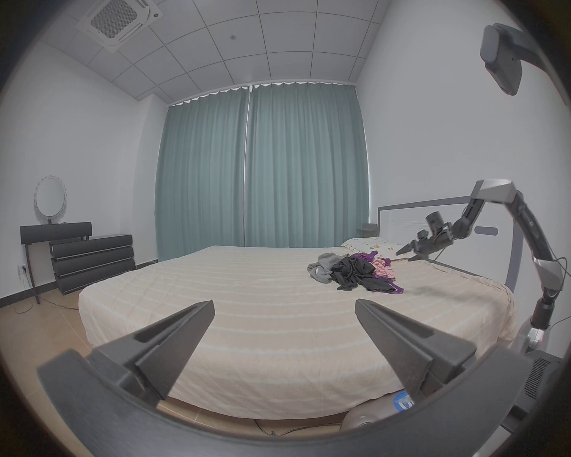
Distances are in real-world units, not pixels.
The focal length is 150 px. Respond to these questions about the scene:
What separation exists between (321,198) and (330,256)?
1303 millimetres

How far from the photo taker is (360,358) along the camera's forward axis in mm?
269

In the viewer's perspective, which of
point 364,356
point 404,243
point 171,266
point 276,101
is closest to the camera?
point 364,356

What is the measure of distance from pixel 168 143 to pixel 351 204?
3.132 meters

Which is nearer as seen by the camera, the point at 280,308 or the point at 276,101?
the point at 280,308

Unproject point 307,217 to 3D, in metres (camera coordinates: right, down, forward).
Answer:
(0.288, -0.136, 2.001)

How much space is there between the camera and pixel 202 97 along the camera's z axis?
1.973 m

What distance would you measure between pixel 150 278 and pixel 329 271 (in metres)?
0.961

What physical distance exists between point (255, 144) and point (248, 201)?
0.813 meters

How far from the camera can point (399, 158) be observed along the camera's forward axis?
121.5 cm

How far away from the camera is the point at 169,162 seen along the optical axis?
205.3 cm

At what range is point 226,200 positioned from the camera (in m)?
2.034

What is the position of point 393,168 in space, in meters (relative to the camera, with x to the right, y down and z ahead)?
(1.120, -0.623, 1.335)

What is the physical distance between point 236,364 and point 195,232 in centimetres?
220.3

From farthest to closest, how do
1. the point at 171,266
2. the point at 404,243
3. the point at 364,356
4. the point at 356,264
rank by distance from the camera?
the point at 404,243
the point at 171,266
the point at 356,264
the point at 364,356

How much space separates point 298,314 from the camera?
0.470 metres

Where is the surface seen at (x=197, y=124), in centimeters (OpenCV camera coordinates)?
(-142.7, -169.2, 199.7)

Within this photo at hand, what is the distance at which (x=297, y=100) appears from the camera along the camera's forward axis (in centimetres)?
190.1

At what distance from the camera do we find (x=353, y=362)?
26.5cm

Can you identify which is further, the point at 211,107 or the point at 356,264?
the point at 211,107

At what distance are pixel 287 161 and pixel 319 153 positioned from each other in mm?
448

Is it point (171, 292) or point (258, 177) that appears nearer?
point (171, 292)

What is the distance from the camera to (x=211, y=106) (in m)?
1.971
